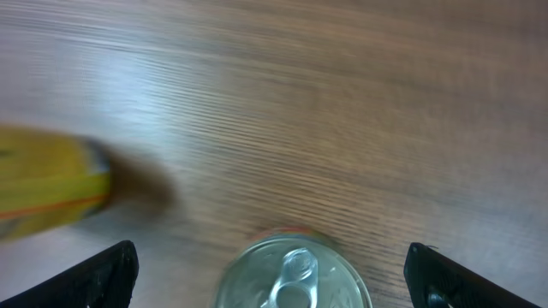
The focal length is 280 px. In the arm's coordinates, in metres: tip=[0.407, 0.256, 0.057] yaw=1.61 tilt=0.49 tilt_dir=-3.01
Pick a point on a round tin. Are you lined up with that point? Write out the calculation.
Round tin: pixel (289, 273)
Where the gripper would land: (277, 218)
Error right in the image ≈ 0.007 m
Error up in the image ≈ -0.018 m
Image right, in the arm's axes = (cos(yaw), sin(yaw)) = (cos(1.61), sin(1.61)) = (-0.039, 0.999)
Image up, in the arm's axes = (-sin(yaw), cos(yaw)) = (-0.999, -0.039)
Move = error right * image right + error up * image up = 0.007 * (-0.039, 0.999) + (-0.018) * (-0.999, -0.039) = (0.018, 0.008) m
Goal = tip + move = (0.407, 0.256) + (0.018, 0.008) = (0.425, 0.264) m
Distance to move = sqrt(0.018^2 + 0.008^2) = 0.01970 m
Lined up (within 0.02 m)? 0.01970 < 0.02, so yes
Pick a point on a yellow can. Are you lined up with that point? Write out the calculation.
Yellow can: pixel (54, 165)
Where the gripper would land: (277, 218)
Error right in the image ≈ -0.109 m
Error up in the image ≈ 0.030 m
Image right, in the arm's axes = (cos(yaw), sin(yaw)) = (cos(1.61), sin(1.61)) = (-0.039, 0.999)
Image up, in the arm's axes = (-sin(yaw), cos(yaw)) = (-0.999, -0.039)
Move = error right * image right + error up * image up = -0.109 * (-0.039, 0.999) + 0.030 * (-0.999, -0.039) = (-0.026, -0.110) m
Goal = tip + move = (0.407, 0.256) + (-0.026, -0.110) = (0.381, 0.146) m
Distance to move = sqrt((-0.026)^2 + (-0.110)^2) = 0.113 m
Lined up (within 0.02 m)? 0.113 >= 0.02, so no
